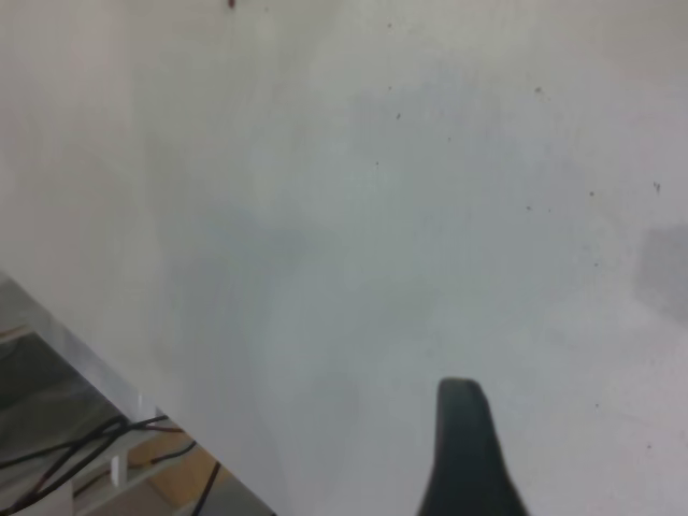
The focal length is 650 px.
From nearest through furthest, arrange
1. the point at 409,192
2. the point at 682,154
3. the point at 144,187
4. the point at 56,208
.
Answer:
the point at 682,154
the point at 409,192
the point at 144,187
the point at 56,208

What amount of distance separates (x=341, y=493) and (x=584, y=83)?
0.208 meters

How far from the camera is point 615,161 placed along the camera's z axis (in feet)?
0.605

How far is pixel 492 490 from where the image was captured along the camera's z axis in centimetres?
8.8

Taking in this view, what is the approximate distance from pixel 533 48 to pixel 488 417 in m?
0.124

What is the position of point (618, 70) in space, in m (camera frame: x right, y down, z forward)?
(0.075, -0.052, 0.178)

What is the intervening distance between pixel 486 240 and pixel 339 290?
0.238 feet

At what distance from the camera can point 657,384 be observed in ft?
0.638

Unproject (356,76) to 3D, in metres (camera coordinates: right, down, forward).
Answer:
(0.006, -0.066, 0.233)

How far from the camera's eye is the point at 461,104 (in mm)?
210

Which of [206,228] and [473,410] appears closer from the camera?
[473,410]

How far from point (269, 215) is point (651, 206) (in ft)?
0.504

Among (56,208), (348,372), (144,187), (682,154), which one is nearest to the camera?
(682,154)

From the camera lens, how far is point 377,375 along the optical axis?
0.267 metres

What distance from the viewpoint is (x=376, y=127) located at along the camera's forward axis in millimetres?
233

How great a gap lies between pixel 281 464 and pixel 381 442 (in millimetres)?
73

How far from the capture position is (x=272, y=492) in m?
0.338

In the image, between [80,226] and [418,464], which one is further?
[80,226]

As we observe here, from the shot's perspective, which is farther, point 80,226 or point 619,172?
point 80,226

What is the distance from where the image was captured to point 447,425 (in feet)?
0.345

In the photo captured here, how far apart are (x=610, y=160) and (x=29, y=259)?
39.0 cm

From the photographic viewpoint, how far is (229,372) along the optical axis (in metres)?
0.334

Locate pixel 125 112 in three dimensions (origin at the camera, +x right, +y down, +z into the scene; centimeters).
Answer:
(-10.6, -7.6, 32.9)
